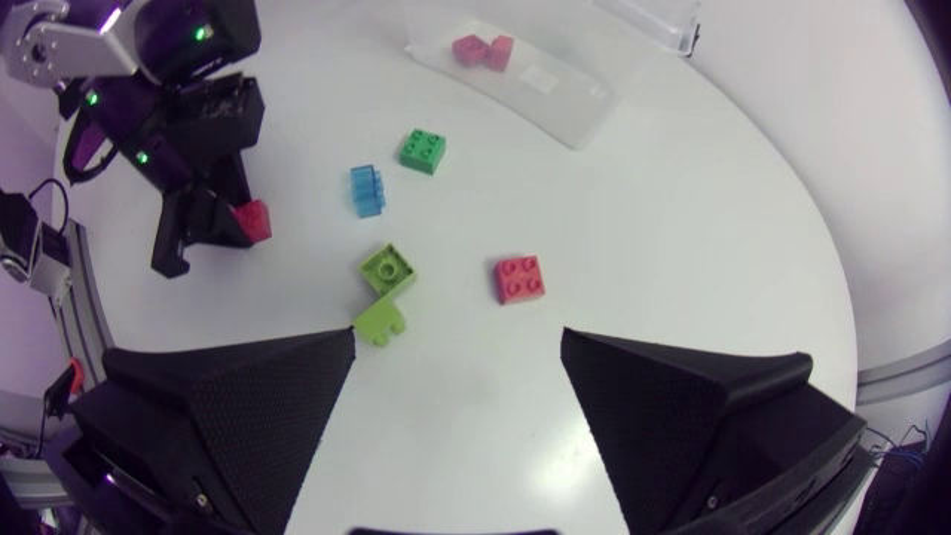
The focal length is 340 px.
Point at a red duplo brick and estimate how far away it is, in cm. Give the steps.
Position in the image: (520, 283)
Opposite edges: (496, 283), (540, 275)
Size in the image = sqrt((540 - 496)^2 + (283 - 275)^2) = 45 px
Real size: about 3.5 cm
Distance from the camera = focal length * real size / size in the image = 340 * 3.5 / 45 = 26.4 cm
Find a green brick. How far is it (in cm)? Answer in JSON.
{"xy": [424, 147], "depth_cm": 28.6}
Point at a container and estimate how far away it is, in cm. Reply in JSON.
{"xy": [589, 45], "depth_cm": 20.7}
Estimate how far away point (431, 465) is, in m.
0.216
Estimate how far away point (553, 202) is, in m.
0.299
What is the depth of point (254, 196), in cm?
28.2
